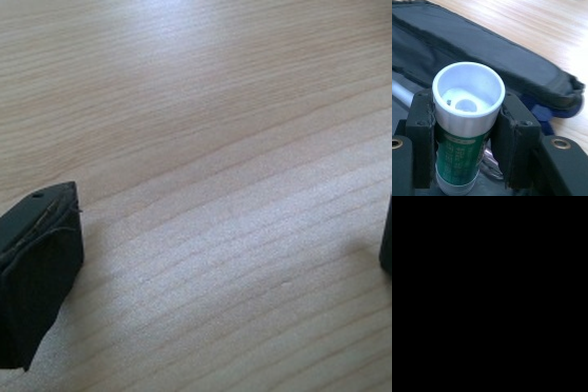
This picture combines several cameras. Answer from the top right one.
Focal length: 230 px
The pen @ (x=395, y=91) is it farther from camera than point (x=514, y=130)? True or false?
true
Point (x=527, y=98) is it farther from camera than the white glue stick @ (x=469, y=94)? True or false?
true
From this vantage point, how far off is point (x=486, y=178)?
16.1 centimeters from the camera.
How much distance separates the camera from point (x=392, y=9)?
Roughly 20.8 centimeters.
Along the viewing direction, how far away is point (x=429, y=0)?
Estimated at 30.9 centimeters.
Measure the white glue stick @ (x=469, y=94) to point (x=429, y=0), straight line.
It's about 26.5 centimeters.
